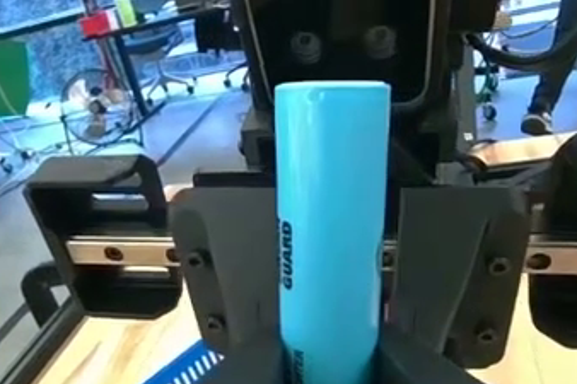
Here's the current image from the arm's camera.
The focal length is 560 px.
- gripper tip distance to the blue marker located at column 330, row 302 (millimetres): 25
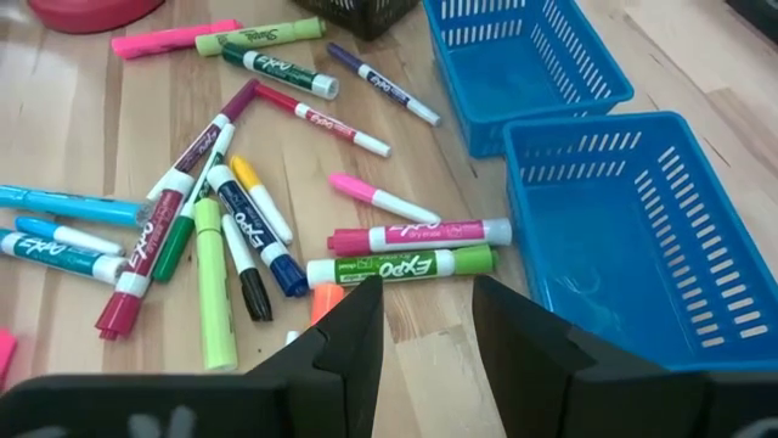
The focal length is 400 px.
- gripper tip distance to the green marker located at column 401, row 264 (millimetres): 140
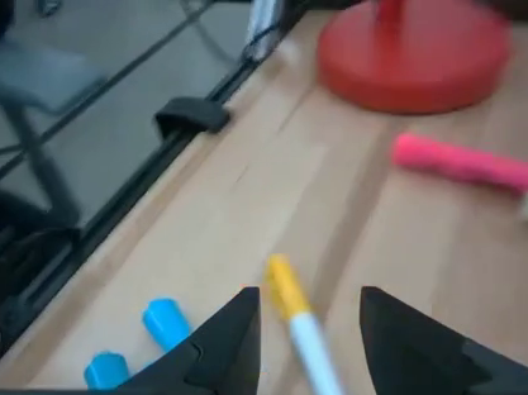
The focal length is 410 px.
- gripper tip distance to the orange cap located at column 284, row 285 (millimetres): 91
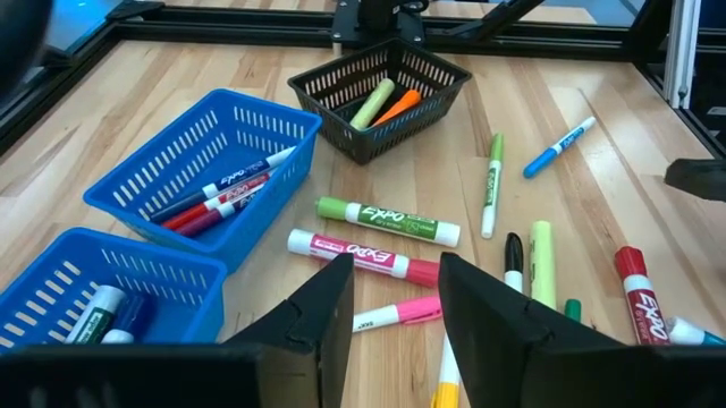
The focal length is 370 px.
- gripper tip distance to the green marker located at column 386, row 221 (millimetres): 189
